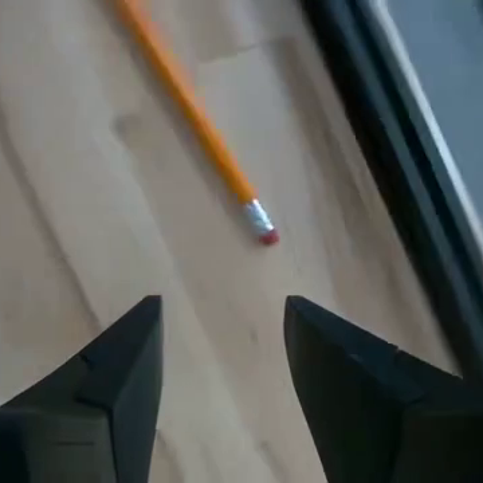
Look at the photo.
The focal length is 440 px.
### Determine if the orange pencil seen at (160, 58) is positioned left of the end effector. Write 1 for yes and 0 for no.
1

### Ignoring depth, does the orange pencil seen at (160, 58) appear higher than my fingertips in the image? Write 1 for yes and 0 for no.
1

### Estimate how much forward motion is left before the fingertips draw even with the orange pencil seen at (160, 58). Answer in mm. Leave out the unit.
99

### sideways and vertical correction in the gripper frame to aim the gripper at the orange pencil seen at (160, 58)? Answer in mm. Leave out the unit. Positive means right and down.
(-24, -62)

